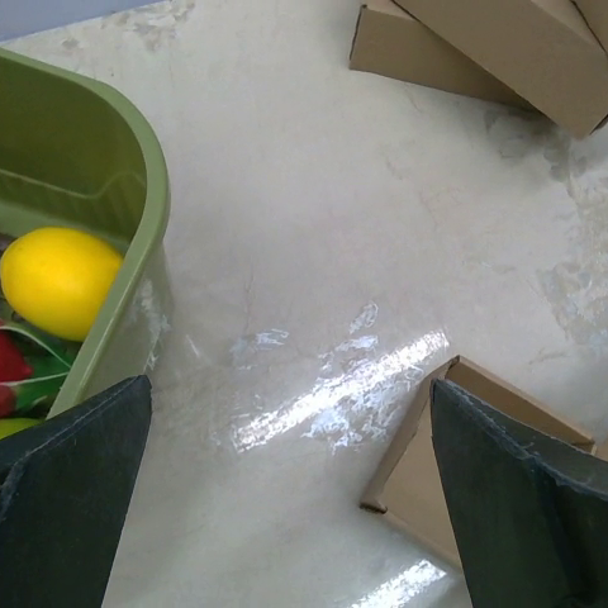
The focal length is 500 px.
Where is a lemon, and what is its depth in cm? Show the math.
Pixel: (58, 271)
Edges: (31, 322), (77, 230)
Size in the image = √((77 - 31)² + (322 - 230)²) = 103 px
Actual size ≈ 6.1 cm
Depth = focal length · actual size / size in the image = 500 · 6.1 / 103 = 29.6 cm
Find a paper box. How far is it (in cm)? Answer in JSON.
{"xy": [537, 44], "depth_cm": 37.0}
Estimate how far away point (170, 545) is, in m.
0.318
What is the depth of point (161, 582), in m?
0.310
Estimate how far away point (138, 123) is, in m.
0.226
